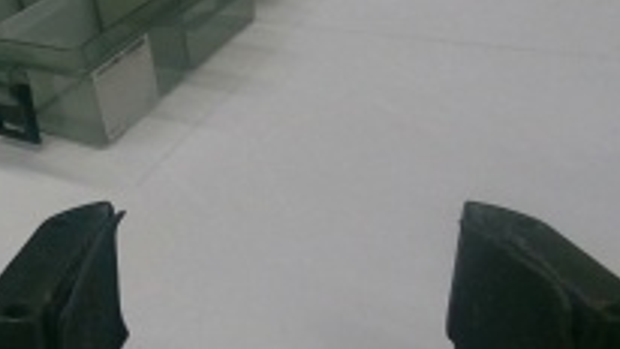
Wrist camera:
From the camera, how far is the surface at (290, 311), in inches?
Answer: Close to 7.1 inches.
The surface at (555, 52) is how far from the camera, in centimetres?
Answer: It's 29.2 centimetres away.
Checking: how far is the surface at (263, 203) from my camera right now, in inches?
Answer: Depth: 8.6 inches.
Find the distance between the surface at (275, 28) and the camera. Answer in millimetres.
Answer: It's about 326 millimetres away.
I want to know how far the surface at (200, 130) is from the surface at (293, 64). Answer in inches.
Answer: It's about 2.4 inches.
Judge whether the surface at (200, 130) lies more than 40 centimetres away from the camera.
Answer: No
